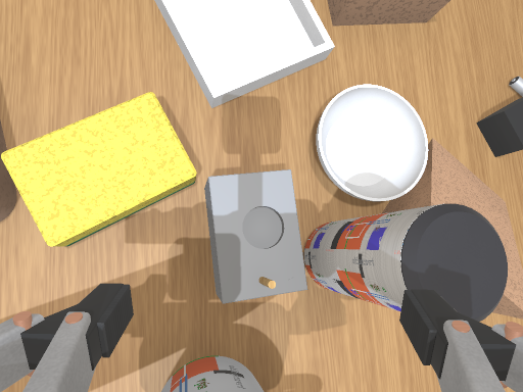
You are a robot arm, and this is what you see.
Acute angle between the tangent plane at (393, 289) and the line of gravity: 0 degrees
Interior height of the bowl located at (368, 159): 0.02 m
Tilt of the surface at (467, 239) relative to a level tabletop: 0 degrees
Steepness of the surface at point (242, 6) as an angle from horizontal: 0 degrees
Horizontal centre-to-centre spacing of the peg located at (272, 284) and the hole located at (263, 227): 0.03 m
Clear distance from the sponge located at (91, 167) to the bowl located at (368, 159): 0.09 m
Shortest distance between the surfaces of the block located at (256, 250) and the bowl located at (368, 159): 0.03 m
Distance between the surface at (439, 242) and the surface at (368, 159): 0.15 m
